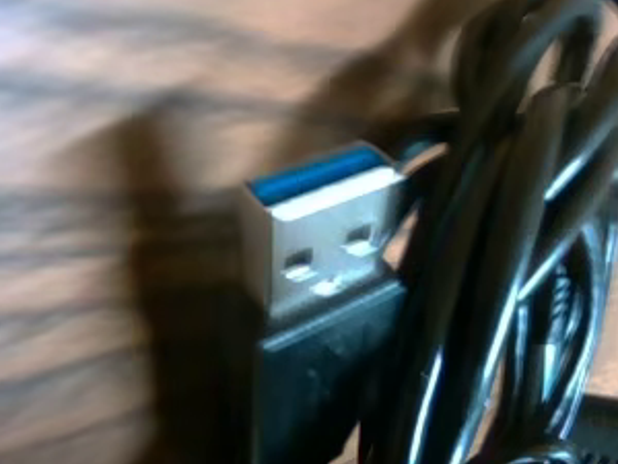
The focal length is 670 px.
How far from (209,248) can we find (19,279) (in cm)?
2.1

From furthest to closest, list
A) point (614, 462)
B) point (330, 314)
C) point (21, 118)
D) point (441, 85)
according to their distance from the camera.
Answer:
point (614, 462)
point (441, 85)
point (330, 314)
point (21, 118)

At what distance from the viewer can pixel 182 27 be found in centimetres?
6.2

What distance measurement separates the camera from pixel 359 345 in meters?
0.079

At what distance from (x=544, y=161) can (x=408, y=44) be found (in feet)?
0.085

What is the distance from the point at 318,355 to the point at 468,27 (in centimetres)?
6.0

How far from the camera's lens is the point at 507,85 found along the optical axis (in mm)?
91

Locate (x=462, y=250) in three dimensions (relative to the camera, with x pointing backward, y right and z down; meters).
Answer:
(-0.082, 0.019, 0.002)

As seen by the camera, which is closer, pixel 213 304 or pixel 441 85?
pixel 213 304

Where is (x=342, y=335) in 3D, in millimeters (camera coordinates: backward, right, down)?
(-76, 4, 12)

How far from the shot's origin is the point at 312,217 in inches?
2.68

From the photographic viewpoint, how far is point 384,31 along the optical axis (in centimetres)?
8.8

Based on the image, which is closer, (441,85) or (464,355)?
(464,355)

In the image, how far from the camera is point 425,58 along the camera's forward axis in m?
0.100

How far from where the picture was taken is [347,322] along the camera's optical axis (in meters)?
0.076

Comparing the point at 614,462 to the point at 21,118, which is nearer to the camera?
the point at 21,118

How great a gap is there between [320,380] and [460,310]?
0.063ft

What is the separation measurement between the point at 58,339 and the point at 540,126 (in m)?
0.062

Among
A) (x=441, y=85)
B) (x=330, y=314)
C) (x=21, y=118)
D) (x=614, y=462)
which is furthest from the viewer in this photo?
(x=614, y=462)

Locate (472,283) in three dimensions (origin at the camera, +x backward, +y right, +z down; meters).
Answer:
(-0.081, 0.020, 0.006)

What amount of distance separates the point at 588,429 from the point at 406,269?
5.72 inches

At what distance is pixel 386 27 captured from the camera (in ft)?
0.291

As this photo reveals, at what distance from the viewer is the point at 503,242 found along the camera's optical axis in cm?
8.1
